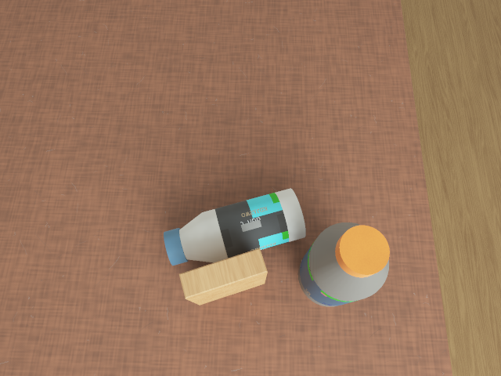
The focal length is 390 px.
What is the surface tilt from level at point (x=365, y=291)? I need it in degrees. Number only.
60
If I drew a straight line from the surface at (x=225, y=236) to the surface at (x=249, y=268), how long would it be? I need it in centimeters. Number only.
5.0
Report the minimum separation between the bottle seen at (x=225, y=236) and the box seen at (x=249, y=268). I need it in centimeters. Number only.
0.9
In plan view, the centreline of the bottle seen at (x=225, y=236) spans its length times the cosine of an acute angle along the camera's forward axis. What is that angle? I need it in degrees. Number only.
75
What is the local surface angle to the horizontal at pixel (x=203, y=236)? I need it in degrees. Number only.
23
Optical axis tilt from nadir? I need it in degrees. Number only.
20
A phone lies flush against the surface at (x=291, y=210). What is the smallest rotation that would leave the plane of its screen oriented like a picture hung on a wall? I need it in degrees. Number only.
84
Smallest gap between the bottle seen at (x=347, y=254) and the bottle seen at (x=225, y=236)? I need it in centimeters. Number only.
1.0
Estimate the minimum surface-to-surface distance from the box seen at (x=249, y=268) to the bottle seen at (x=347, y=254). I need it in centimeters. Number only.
3.0
